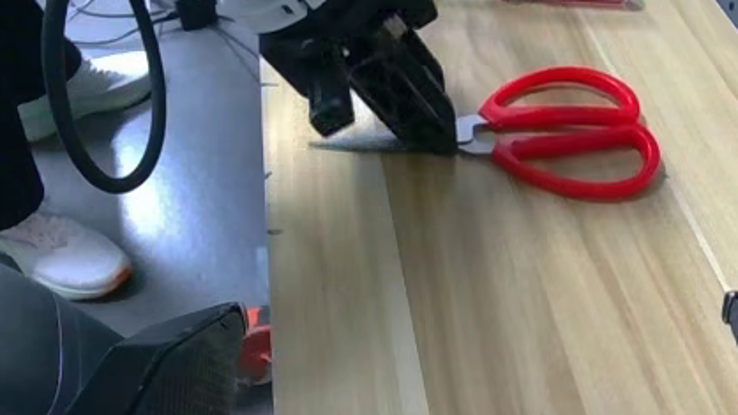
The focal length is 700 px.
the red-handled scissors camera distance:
0.348 m.
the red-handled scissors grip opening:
0.089 m.
